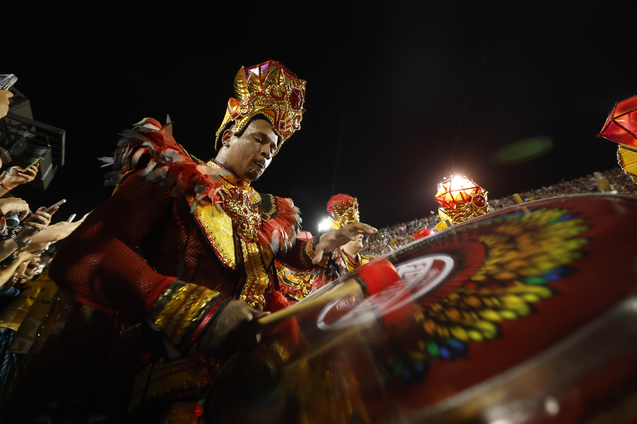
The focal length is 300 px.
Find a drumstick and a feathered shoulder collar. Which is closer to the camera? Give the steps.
Drumstick: pixel (350, 285), depth ≈ 48.9 cm
Feathered shoulder collar: pixel (193, 178), depth ≈ 67.4 cm
Compare the depths: 48.9 < 67.4
Closer to the camera: drumstick
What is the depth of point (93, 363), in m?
0.650
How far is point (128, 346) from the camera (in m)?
0.660
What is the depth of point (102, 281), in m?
0.439
